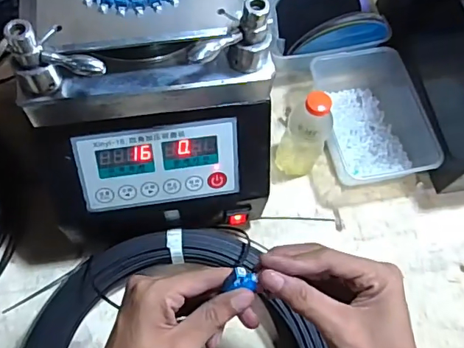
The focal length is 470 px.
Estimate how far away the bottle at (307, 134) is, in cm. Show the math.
Edges: (323, 90), (288, 177)
Actual size ~ 11.0 cm
Size in pixels = sqrt((323 - 288)**2 + (177 - 90)**2) = 94 px
Depth = focal length * actual size / size in pixels = 470 * 11.0 / 94 = 55.0 cm
